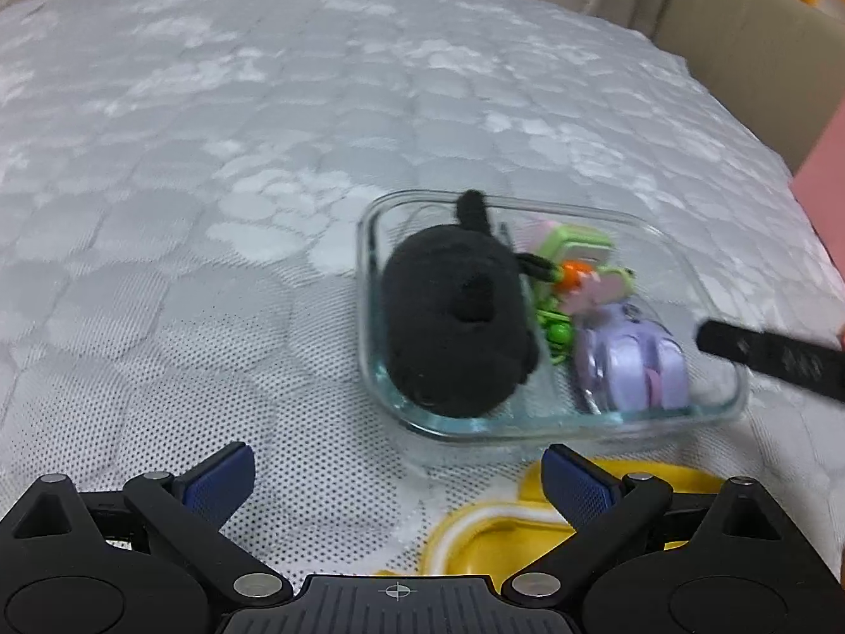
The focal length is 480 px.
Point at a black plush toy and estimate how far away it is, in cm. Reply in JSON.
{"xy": [460, 345], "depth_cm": 18.2}
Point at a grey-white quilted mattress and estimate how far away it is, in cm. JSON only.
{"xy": [134, 180], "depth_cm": 30.0}
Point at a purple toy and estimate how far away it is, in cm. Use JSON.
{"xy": [629, 362], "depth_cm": 20.9}
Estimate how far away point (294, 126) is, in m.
0.365
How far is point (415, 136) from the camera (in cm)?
37.8
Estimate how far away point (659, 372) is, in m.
0.208
